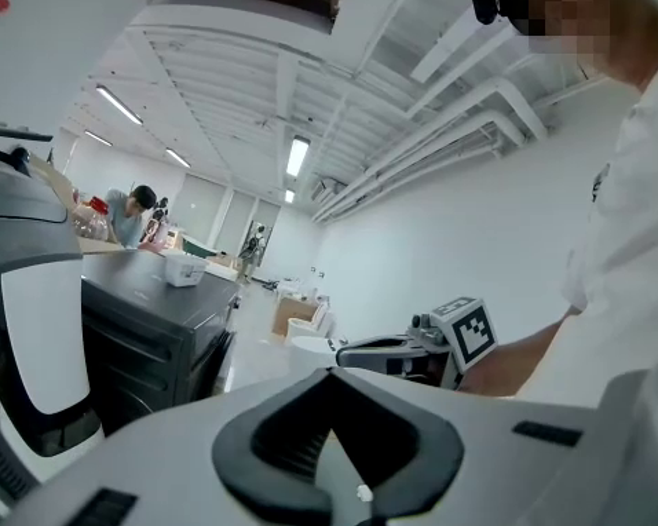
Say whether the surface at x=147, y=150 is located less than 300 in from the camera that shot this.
Yes
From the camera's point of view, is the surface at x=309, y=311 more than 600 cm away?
No
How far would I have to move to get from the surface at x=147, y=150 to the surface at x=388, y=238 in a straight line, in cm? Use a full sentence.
The actual distance between the surface at x=147, y=150 and the surface at x=388, y=238 is close to 604.3 cm.
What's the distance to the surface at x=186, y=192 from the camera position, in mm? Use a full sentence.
Relative to the camera, the surface at x=186, y=192 sits at a depth of 4278 mm.
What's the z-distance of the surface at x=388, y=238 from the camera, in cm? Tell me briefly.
The depth of the surface at x=388, y=238 is 239.1 cm.
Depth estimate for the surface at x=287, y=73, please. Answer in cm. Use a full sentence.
In camera coordinates, the surface at x=287, y=73 has a depth of 134.3 cm.
